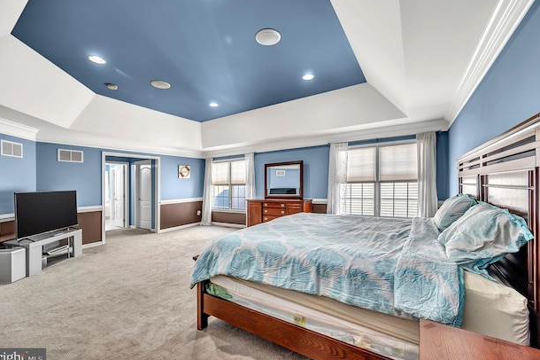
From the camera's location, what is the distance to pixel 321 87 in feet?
13.2

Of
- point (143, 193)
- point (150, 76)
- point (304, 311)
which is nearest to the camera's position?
point (304, 311)

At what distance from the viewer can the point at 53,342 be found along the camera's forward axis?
6.61 feet

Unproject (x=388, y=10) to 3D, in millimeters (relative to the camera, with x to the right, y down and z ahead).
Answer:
(805, -1155, 1626)

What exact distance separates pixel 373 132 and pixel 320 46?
8.60ft

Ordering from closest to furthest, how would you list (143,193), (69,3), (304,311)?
(304,311) < (69,3) < (143,193)

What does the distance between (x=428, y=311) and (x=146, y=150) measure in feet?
22.1

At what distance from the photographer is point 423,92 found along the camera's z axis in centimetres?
294

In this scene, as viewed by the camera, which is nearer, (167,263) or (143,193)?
(167,263)

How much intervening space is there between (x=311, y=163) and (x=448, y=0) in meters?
4.47

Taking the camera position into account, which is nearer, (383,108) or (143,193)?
(383,108)

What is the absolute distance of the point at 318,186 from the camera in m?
5.73

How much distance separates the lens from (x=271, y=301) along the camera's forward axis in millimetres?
1868

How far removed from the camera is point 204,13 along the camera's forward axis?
2.23 meters

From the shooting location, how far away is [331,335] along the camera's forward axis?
5.36ft

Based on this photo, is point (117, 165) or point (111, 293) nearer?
point (111, 293)

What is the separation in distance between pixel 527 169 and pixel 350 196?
4164mm

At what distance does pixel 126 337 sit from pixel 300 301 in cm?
161

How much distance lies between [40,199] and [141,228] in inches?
142

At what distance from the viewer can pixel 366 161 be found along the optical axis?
201 inches

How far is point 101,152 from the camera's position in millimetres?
5517

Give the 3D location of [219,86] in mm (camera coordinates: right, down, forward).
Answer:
(-824, -1541, 3924)

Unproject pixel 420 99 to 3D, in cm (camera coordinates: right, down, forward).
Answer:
(202, -107, 320)
